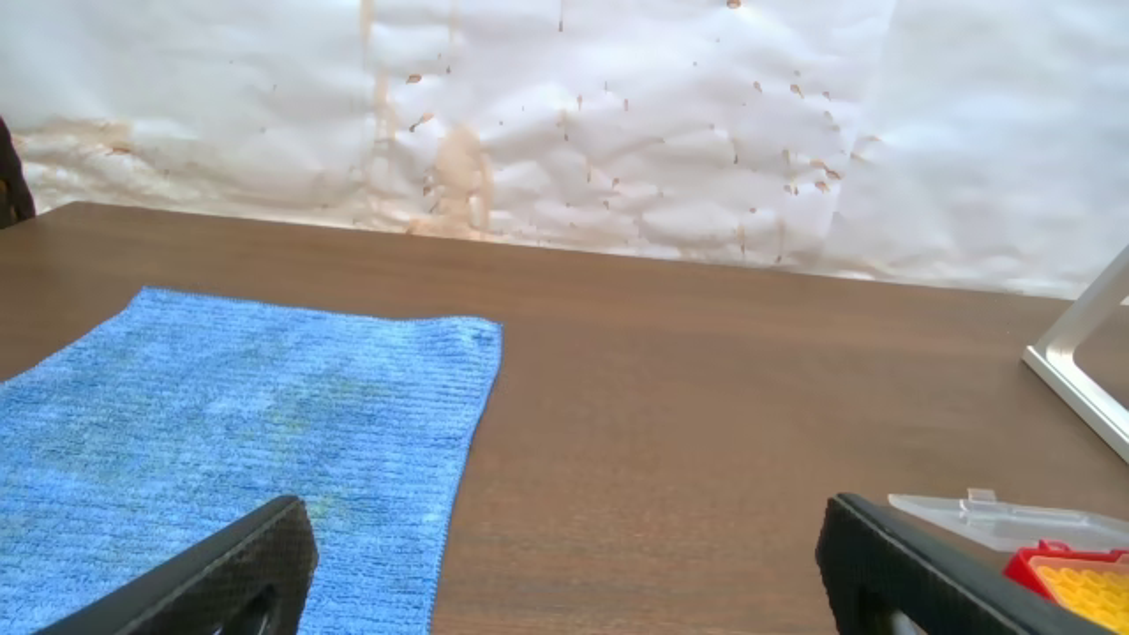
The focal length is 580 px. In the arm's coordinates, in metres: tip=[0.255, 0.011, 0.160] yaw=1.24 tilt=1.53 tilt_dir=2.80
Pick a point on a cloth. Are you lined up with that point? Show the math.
Cloth: at (231, 440)
Where the gripper would land if lowered vertically: below the picture
Offset right in the picture ≈ -0.185 m
Offset up in the picture ≈ 0.178 m
Picture right, in the arm's axes = (cos(yaw), sin(yaw)) = (cos(1.24), sin(1.24)) = (0.325, 0.946)
Picture up, in the arm's axes = (-sin(yaw), cos(yaw)) = (-0.946, 0.325)
Move = offset right × picture right + offset up × picture up = -0.185 × (0.325, 0.946) + 0.178 × (-0.946, 0.325) = (-0.229, -0.117) m
New position = tip + move = (0.255, 0.011) + (-0.229, -0.117) = (0.026, -0.106) m
Distance to move = √((-0.229)² + (-0.117)²) = 0.257 m
Lined up (within 0.02 m)? 0.257 ≥ 0.02, so no
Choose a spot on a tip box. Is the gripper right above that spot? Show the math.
Tip box: at (1068, 574)
Where the gripper would land if lowered vertically: below the picture
Offset right in the picture ≈ 0.217 m
Offset up in the picture ≈ 0.098 m
Picture right, in the arm's axes = (cos(yaw), sin(yaw)) = (cos(1.24), sin(1.24)) = (0.325, 0.946)
Picture up, in the arm's axes = (-sin(yaw), cos(yaw)) = (-0.946, 0.325)
Move = offset right × picture right + offset up × picture up = 0.217 × (0.325, 0.946) + 0.098 × (-0.946, 0.325) = (-0.022, 0.237) m
New position = tip + move = (0.255, 0.011) + (-0.022, 0.237) = (0.233, 0.248) m
Distance to move = √((-0.022)² + 0.237²) = 0.238 m
Lined up (within 0.02 m)? 0.238 ≥ 0.02, so no
